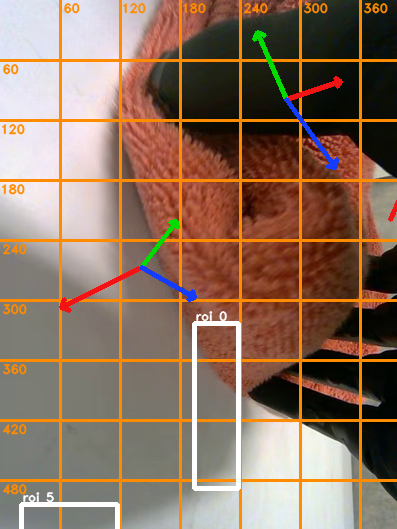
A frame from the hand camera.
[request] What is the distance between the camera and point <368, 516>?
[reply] Roughly 48.9 cm from the viewpoint.
